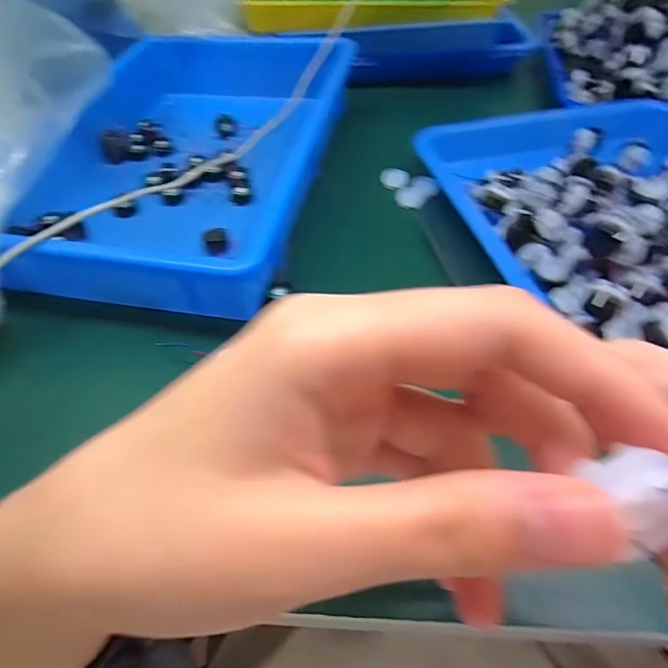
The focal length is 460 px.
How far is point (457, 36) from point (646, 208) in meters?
0.378

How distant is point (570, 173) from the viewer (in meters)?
0.390

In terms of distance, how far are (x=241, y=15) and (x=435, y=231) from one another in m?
0.393

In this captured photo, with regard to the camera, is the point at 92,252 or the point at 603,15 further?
the point at 603,15

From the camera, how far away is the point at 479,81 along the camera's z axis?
623 millimetres

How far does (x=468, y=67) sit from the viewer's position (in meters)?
0.611

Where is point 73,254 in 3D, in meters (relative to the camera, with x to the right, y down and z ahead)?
(-0.205, -0.062, 0.350)

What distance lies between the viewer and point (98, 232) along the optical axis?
15.01 inches

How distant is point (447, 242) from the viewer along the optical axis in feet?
1.229

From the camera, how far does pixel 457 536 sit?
0.256 ft

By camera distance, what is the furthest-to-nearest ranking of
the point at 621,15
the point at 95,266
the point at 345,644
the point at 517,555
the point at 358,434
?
the point at 621,15
the point at 95,266
the point at 345,644
the point at 358,434
the point at 517,555

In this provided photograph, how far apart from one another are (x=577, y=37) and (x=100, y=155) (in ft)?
1.820

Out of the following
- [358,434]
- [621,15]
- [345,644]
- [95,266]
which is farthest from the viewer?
[621,15]

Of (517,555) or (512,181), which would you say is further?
(512,181)

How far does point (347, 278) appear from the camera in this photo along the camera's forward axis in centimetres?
35.4

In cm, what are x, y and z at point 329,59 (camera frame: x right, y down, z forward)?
(-0.7, -27.5, 47.3)

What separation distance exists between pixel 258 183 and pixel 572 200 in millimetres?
257

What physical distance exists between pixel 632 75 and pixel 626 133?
0.100 meters

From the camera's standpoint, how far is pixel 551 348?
8.5 cm

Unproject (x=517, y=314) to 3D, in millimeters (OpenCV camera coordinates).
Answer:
(33, -3, 86)

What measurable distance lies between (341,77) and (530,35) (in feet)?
0.919

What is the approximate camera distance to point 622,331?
28.4 cm

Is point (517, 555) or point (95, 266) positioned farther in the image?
point (95, 266)
